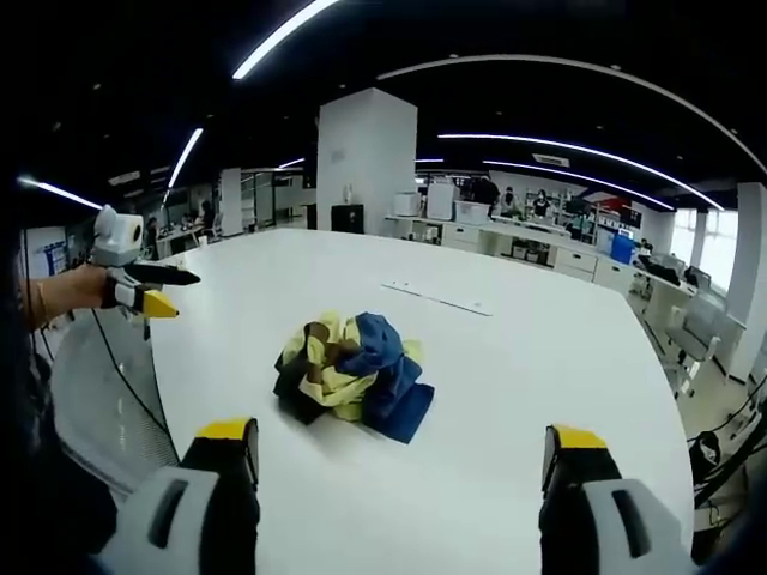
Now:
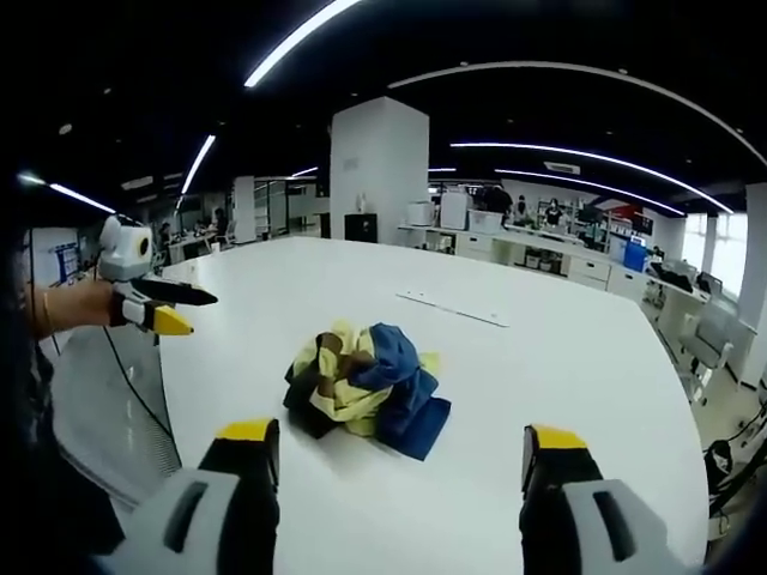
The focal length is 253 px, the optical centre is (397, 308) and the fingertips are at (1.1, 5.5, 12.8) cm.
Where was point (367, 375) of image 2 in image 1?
[353, 362]
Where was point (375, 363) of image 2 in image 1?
[361, 350]
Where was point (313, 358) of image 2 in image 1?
[301, 347]
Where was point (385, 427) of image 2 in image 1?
[370, 411]
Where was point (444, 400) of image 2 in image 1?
[427, 386]
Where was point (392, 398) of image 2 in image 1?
[377, 383]
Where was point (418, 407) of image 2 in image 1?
[403, 393]
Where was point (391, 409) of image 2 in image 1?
[376, 394]
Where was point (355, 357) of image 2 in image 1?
[341, 345]
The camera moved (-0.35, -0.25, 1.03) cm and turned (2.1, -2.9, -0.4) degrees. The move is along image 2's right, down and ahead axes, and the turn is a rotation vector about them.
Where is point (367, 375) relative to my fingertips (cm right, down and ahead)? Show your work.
Match in image 1: (353, 362)
Lens distortion: small
Without the rotation = (353, 362) rotated by (-2.1, 2.9, 0.4) degrees = (365, 371)
Disparity in y = 371 - 375 = -4 px, too small to triangulate
Depth ≈ 24.7 cm
Right of the camera ≈ -3.0 cm
Down from the camera ≈ 6.8 cm
Offset = (right, down, depth) - fingertips = (-3.0, 6.8, 24.7) - (1.1, 5.5, 12.8) = (-4.1, 1.3, 11.9) cm
Would the fingertips close on that exact spot? no
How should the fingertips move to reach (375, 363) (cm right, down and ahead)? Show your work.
Match in image 1: (361, 350)
Lens distortion: small
Without the rotation = (361, 350) rotated by (-2.1, 2.9, 0.4) degrees = (373, 359)
Disparity in y = 359 - 363 = -4 px, too small to triangulate
Depth ≈ 26.1 cm
Right of the camera = (x - centre x) * depth / focal length = (375 - 397) * 26.1 / 253 = -2.3 cm
Down from the camera = (y - centre y) * depth / focal length = (363 - 308) * 26.1 / 253 = 5.7 cm
Offset = (right, down, depth) - fingertips = (-2.3, 5.7, 26.1) - (1.1, 5.5, 12.8) = (-3.4, 0.2, 13.3) cm
Would the fingertips close on that exact spot? no
